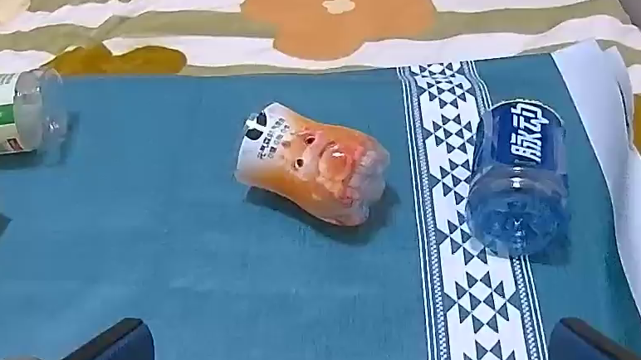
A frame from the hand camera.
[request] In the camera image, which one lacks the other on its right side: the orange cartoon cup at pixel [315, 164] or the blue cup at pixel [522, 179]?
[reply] the blue cup
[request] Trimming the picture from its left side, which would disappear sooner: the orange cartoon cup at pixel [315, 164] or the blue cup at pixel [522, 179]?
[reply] the orange cartoon cup
